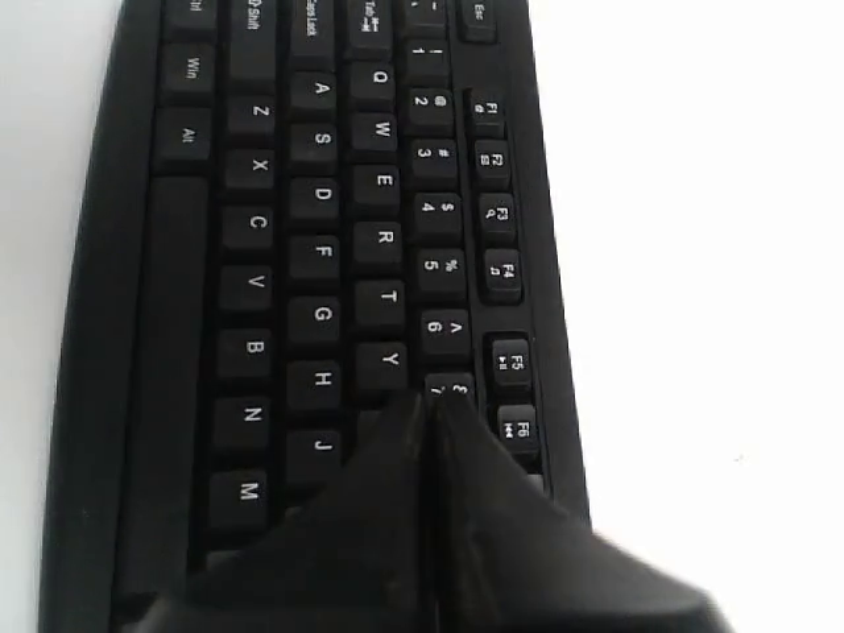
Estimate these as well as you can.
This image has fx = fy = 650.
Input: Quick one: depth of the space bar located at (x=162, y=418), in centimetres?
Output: Looks like 17.3 centimetres.
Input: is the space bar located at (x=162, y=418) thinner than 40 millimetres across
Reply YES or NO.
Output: YES
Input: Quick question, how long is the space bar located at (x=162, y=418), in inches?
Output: Looks like 4.4 inches.
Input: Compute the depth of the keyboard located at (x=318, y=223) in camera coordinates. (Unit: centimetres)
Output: Depth: 19.6 centimetres.
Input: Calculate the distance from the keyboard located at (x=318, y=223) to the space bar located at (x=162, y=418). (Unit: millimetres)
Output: I get 70 millimetres.
